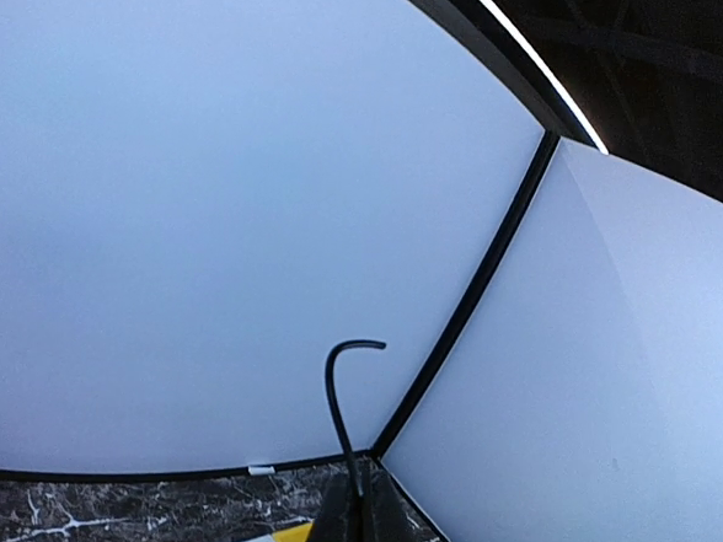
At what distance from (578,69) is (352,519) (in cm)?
364.1

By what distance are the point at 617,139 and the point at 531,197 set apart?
335.2cm

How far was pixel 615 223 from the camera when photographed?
2.533ft

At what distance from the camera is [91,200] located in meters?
0.446

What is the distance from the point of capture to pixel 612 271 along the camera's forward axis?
0.765m

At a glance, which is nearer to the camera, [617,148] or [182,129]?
[182,129]

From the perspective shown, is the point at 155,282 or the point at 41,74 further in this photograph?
the point at 155,282

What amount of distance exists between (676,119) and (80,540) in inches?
157.94

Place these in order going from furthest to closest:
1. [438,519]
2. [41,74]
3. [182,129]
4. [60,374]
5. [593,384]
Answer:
[438,519]
[593,384]
[60,374]
[182,129]
[41,74]

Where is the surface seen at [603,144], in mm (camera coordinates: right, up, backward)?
(2384, 1232, -3565)

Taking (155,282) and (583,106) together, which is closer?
(155,282)

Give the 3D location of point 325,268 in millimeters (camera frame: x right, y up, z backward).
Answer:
(-62, 4, -720)

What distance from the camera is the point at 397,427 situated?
3.560 ft

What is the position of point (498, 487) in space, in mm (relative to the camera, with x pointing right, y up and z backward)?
(320, -501, -858)

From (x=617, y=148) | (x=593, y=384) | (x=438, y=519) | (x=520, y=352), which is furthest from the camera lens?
(x=617, y=148)

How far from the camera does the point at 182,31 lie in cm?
41.5

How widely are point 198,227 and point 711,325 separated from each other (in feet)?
2.928

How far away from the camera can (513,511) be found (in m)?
0.816

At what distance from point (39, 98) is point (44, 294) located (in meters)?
0.256

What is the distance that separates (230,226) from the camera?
0.583m

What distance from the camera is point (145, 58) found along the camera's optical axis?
40.6 cm

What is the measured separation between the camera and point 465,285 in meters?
0.990

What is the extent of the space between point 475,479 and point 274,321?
625mm
